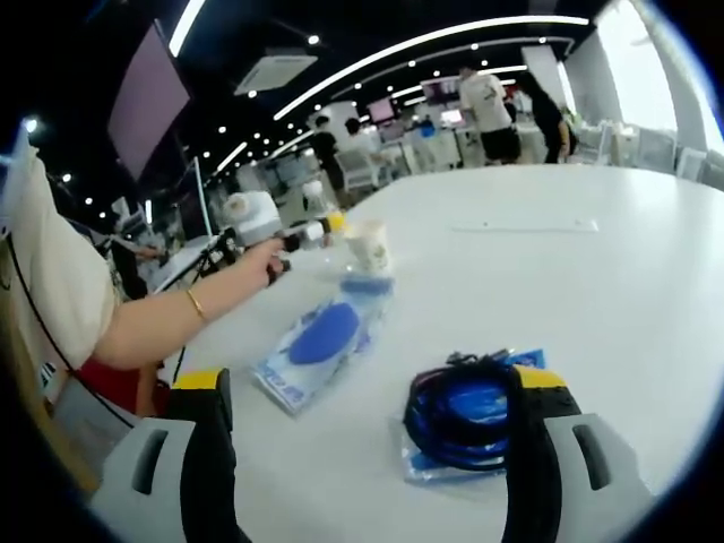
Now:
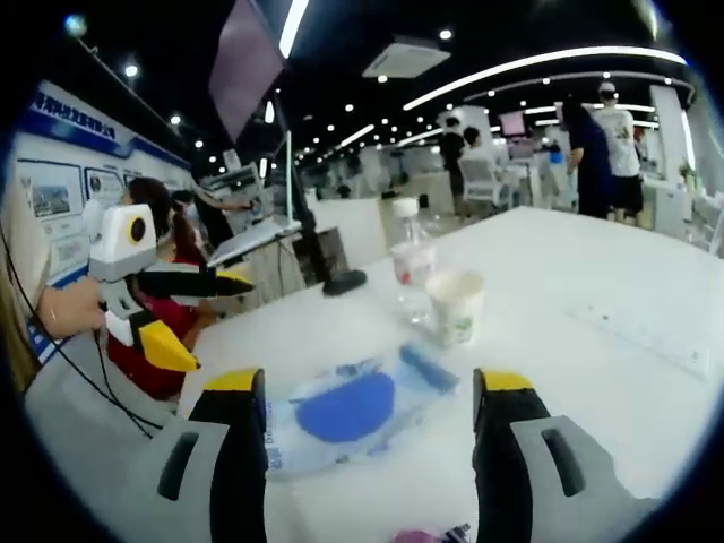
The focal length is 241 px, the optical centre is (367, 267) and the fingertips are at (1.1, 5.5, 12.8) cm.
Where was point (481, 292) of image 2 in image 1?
[383, 226]
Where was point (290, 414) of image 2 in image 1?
[285, 360]
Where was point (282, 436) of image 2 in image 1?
[288, 375]
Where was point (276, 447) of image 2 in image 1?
[290, 385]
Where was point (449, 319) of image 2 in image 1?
[368, 252]
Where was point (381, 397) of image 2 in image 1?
[345, 316]
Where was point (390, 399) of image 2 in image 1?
[353, 314]
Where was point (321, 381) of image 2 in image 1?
[294, 332]
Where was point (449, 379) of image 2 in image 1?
[387, 282]
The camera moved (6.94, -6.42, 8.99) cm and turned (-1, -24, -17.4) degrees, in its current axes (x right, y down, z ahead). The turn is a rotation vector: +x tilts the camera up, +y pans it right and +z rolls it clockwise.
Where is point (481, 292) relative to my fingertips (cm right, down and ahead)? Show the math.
Match in image 1: (383, 226)
Lens distortion: small
Without the rotation = (383, 226) rotated by (1, 24, 17.4) degrees = (507, 240)
Disparity in y = 240 - 292 = -52 px
Pixels from centre = 240 - 267 = -27 px
Depth = (focal length × move down - pixels from centre × move ahead) / disparity = (241 × (-6.42) - (-27) × 8.99) / (-52) = (-1547.22 - (-242.73)) / (-52) = -1304.49 / (-52) = 25.1 cm
Right of the camera ≈ 12.9 cm
Down from the camera ≈ 2.9 cm
From the fingertips = (right, down, depth) - fingertips = (12.9, 2.9, 25.1) - (1.1, 5.5, 12.8) = (11.8, -2.6, 12.3) cm
Would the fingertips close on that exact spot? no
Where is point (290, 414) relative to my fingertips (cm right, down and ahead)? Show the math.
Match in image 1: (285, 360)
Lens distortion: too large to triangulate
Depth ≈ 21.5 cm
Right of the camera ≈ -8.3 cm
Down from the camera ≈ 16.0 cm
From the fingertips = (right, down, depth) - fingertips = (-8.3, 16.0, 21.5) - (1.1, 5.5, 12.8) = (-9.4, 10.5, 8.7) cm
Would the fingertips close on that exact spot? no
